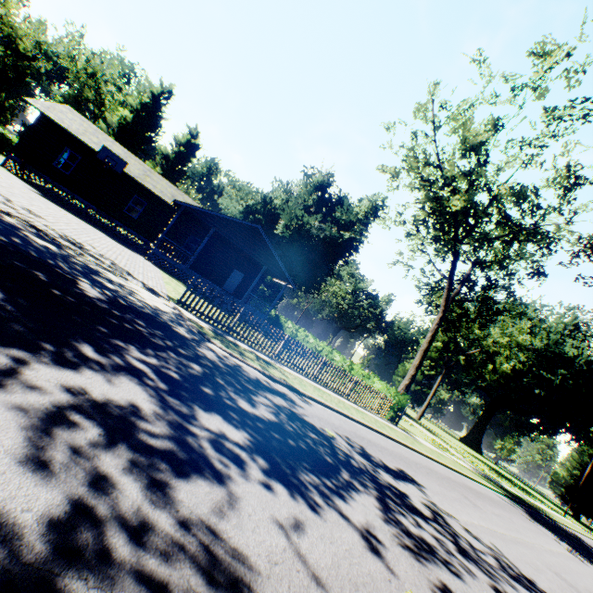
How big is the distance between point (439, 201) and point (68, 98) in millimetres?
81072

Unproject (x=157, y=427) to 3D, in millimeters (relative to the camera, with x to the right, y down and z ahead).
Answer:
(-1575, 1491, 3371)

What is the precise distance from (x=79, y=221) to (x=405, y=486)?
67.1 feet

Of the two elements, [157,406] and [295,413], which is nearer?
[157,406]

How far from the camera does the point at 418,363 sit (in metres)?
20.8

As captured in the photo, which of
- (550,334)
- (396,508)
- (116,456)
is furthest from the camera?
(550,334)

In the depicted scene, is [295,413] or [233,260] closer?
[295,413]

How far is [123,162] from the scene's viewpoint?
2138 cm

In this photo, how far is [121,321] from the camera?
5836 millimetres

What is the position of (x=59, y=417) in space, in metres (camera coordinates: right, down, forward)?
(-2.11, 1.08, 2.64)

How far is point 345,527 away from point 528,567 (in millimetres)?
6919

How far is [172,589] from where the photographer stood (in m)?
1.89

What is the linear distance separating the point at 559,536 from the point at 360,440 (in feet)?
57.1

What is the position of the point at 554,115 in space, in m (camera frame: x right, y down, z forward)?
(13.80, -9.68, 15.85)

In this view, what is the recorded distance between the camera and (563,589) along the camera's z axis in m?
7.18

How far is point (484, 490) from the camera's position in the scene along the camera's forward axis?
15359mm

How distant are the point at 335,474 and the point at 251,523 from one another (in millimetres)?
2819

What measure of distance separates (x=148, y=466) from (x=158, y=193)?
81.2 ft

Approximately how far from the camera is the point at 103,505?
6.97 feet

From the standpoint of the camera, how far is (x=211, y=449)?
3609mm

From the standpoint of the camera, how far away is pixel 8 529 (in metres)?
1.66

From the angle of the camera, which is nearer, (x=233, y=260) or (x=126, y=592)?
(x=126, y=592)

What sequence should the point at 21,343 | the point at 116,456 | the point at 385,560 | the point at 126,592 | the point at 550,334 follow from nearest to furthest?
1. the point at 126,592
2. the point at 116,456
3. the point at 21,343
4. the point at 385,560
5. the point at 550,334
